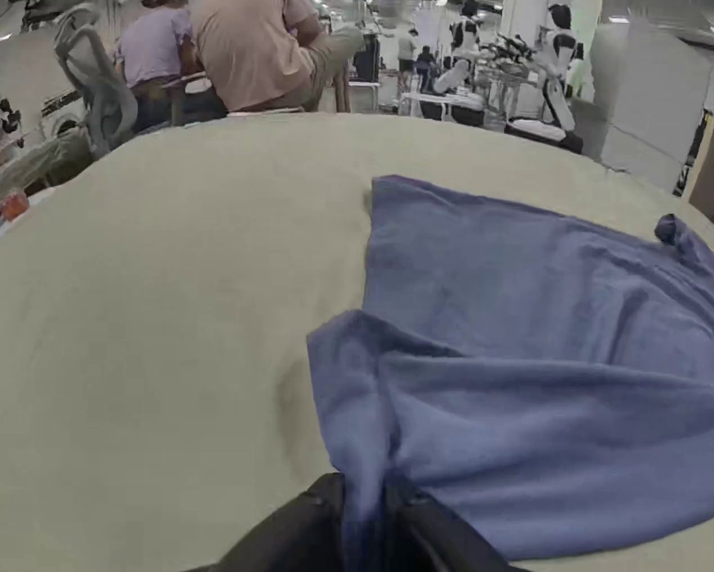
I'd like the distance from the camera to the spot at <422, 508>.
approximately 7.1 centimeters
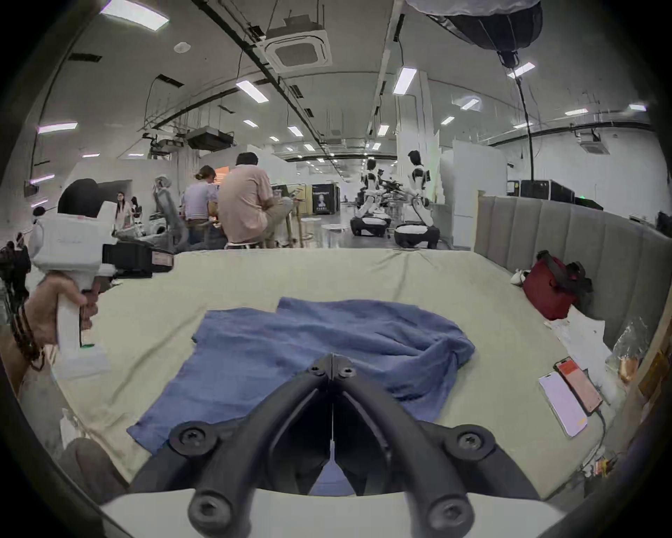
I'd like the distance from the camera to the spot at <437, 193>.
approximately 304.5 centimeters
